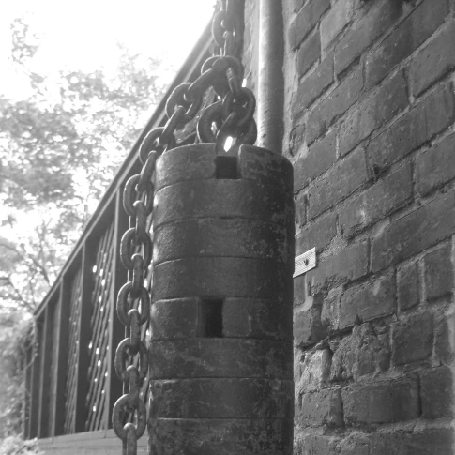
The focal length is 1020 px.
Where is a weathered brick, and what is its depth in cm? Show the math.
Location: (413, 128)
Endpoints: (370, 164), (453, 96)
Size in the image = √((453 − 370)² + (164 − 96)²) = 107 px
Physical size ≈ 15.1 cm
Distance = focal length × physical size ÷ size in the image = 1020 × 15.1 ÷ 107 = 143.9 cm
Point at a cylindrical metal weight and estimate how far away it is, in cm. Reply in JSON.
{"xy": [221, 361], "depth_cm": 138.0}
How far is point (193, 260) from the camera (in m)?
1.396
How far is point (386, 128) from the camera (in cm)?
147.9
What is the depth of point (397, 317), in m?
1.432
